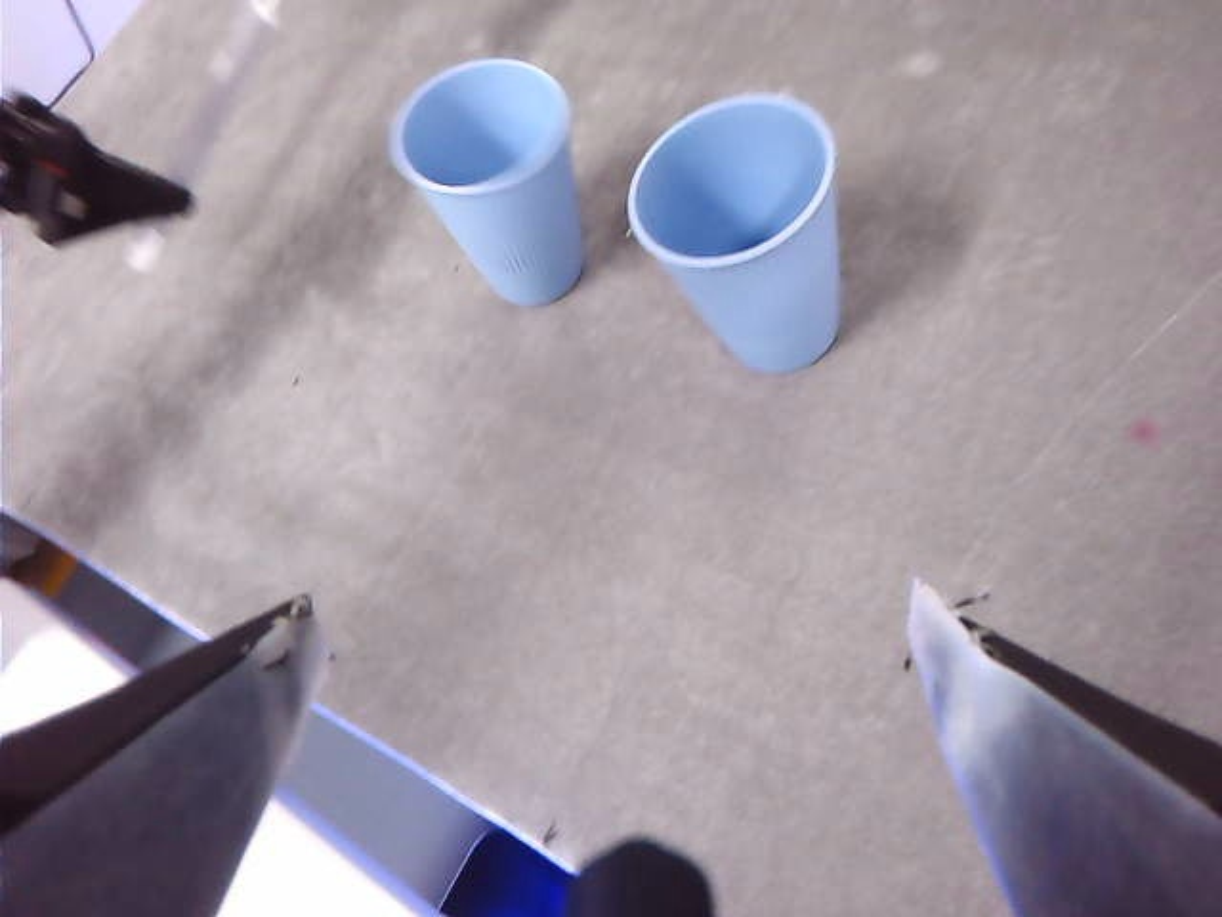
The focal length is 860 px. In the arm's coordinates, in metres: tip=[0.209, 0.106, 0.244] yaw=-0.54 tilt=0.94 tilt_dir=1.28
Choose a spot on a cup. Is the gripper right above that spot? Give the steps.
Cup: at (482, 132)
Going straight down, the gripper lands at: (814, 825)
Error right in the picture ≈ -0.124 m
Error up in the picture ≈ 0.321 m
Picture right, in the arm's axes = (cos(yaw), sin(yaw)) = (cos(-0.54), sin(-0.54)) = (0.858, -0.514)
Picture up, in the arm's axes = (-sin(yaw), cos(yaw)) = (0.514, 0.858)
Move = error right × picture right + error up × picture up = -0.124 × (0.858, -0.514) + 0.321 × (0.514, 0.858) = (0.059, 0.339) m
Target = tip + move = (0.209, 0.106) + (0.059, 0.339) = (0.268, 0.445) m
Length of the move = √(0.059² + 0.339²) = 0.344 m
Lined up (within 0.02 m)? 0.344 ≥ 0.02, so no
